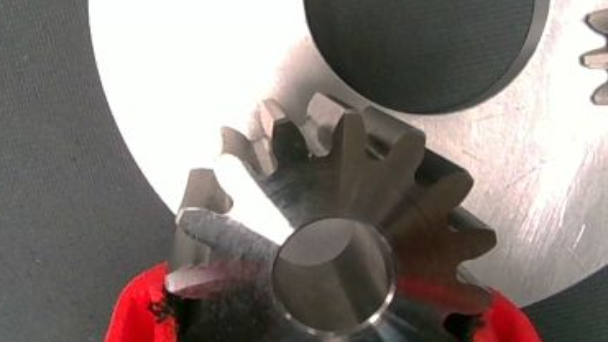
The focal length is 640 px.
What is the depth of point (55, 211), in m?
0.14
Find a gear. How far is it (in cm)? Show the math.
Location: (322, 242)
Edges: (187, 188), (447, 332)
Size in pixels = sqrt((447 - 187)^2 + (332 - 188)^2) = 297 px
True size ≈ 3.8 cm
Depth = focal length * true size / size in pixels = 640 * 3.8 / 297 = 8.2 cm
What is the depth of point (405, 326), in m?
0.08
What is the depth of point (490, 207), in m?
0.14
